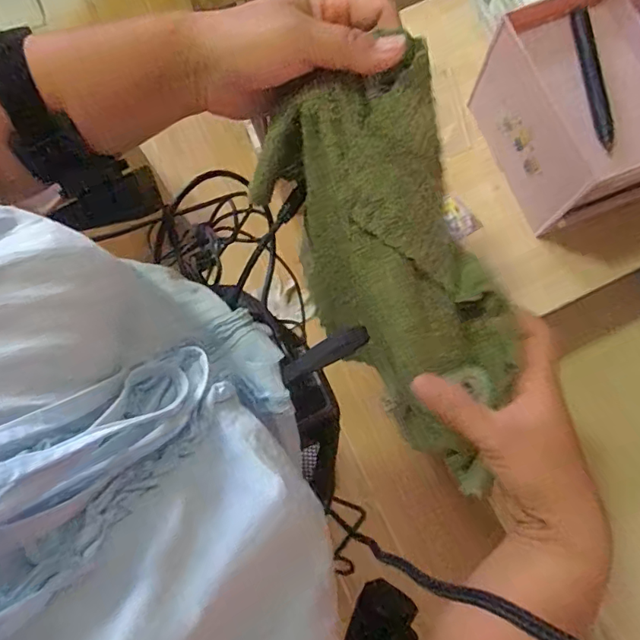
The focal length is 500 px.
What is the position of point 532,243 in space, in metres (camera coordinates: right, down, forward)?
(0.201, -0.072, 0.471)

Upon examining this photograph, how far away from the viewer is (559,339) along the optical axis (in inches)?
22.21

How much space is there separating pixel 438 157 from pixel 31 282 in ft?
0.72

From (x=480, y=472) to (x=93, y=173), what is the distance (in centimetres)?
31.0

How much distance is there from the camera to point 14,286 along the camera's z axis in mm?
185

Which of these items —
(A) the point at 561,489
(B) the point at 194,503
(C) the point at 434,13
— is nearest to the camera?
(B) the point at 194,503

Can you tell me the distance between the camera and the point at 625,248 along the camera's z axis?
46.6 cm

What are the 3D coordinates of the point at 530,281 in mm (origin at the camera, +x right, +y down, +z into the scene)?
(193, -35, 459)

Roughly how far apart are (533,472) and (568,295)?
0.25 meters

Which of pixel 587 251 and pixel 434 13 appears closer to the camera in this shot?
pixel 587 251

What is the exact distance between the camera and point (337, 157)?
0.28 m

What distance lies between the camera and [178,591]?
6.41 inches

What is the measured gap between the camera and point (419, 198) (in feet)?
0.91

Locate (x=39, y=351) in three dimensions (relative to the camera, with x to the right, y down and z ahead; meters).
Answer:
(-0.103, 0.012, 0.182)

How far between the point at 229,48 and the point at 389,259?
0.14 m

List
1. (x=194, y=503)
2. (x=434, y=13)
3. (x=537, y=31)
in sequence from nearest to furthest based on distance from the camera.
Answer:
(x=194, y=503), (x=537, y=31), (x=434, y=13)

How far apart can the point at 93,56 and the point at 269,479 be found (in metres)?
0.24

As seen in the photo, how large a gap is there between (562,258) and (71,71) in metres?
0.42

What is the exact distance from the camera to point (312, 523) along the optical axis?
0.24 meters

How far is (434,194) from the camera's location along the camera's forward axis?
286mm

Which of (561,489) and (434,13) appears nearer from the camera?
(561,489)

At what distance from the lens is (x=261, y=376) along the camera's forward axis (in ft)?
0.98

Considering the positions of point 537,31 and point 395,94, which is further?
point 537,31
